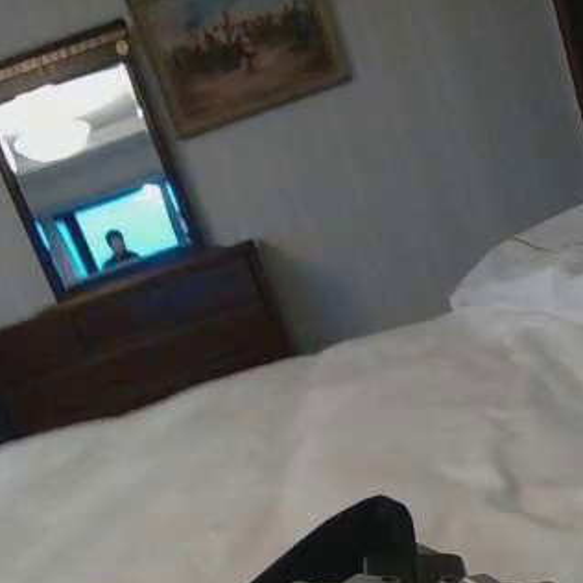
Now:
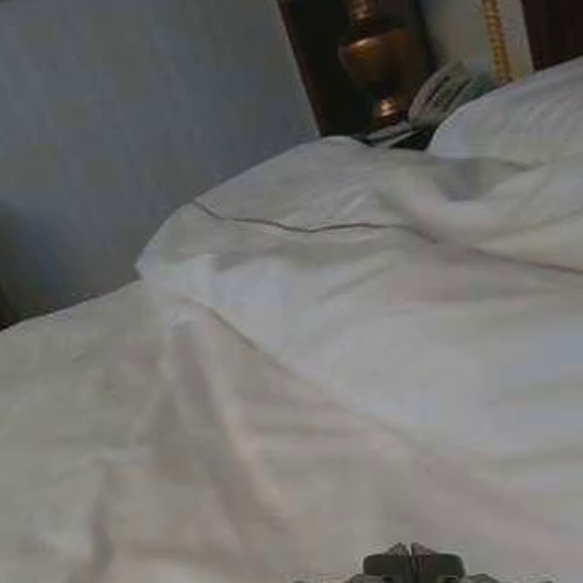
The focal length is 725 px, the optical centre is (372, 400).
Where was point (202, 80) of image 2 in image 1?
[493, 154]
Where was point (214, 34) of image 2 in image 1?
[510, 112]
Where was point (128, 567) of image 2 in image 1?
[543, 493]
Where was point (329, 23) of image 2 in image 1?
out of view
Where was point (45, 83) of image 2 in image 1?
[356, 159]
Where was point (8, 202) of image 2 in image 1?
[312, 261]
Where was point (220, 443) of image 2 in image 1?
out of view
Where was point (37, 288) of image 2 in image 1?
[326, 339]
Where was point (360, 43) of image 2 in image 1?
out of view
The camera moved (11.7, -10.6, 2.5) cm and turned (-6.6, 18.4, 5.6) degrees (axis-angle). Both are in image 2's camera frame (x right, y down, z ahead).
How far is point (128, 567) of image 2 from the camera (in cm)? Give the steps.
Same point in image 1: (543, 493)
Lens distortion: small
Without the rotation = (543, 493) rotated by (6.6, -18.4, -5.6) degrees = (311, 402)
Shift in x = 311 − 128 = 183 px
Pixels from centre = 311 − 372 = -61 px
Depth = (focal length × move right − pixels from centre × move ahead) / shift = (725 × 11.7 − (-61) × 2.5) / 183 = (8482.5 − (-152.5)) / 183 = 8635 / 183 = 47.2 cm
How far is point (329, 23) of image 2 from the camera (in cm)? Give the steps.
Same point in image 1: out of view, so can't triangulate
Depth ≈ 292.3 cm
